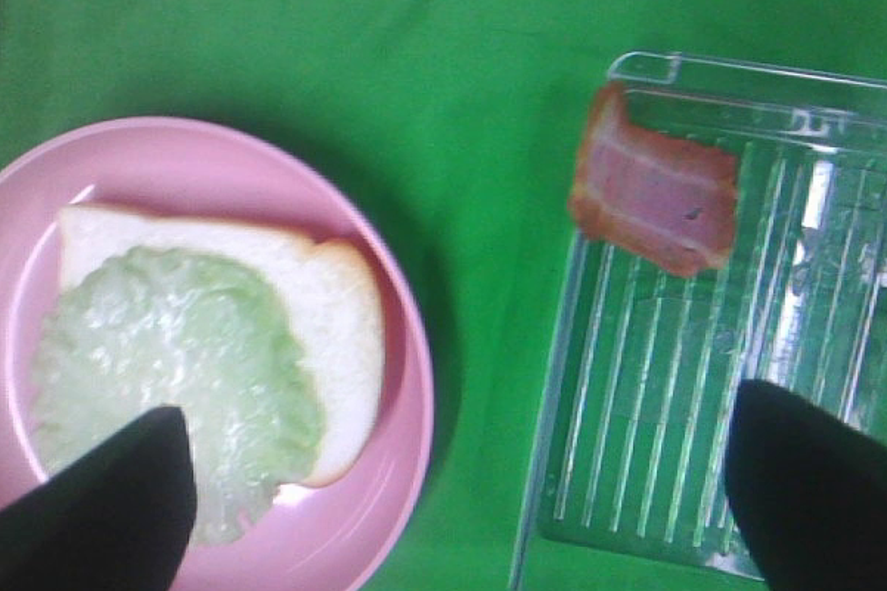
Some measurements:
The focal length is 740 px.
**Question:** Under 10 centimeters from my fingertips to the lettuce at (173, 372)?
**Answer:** No

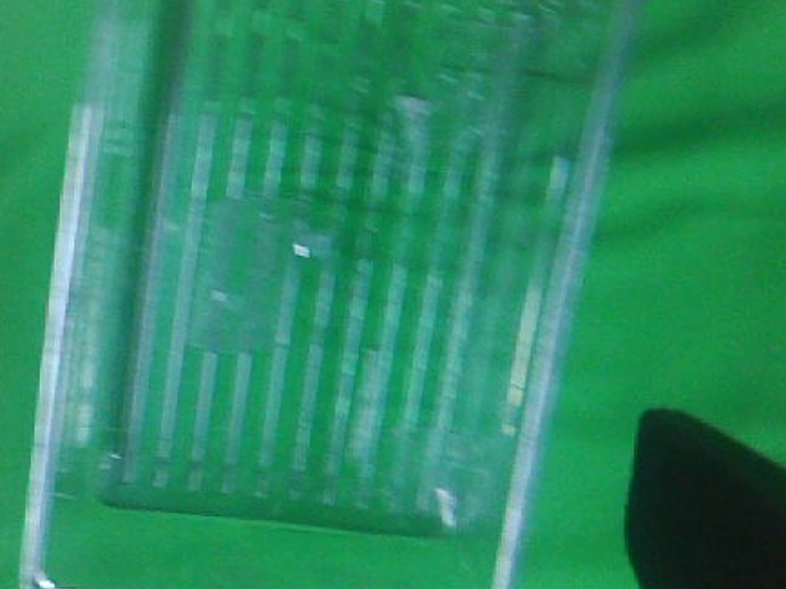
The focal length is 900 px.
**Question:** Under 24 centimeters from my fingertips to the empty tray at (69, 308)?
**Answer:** Yes

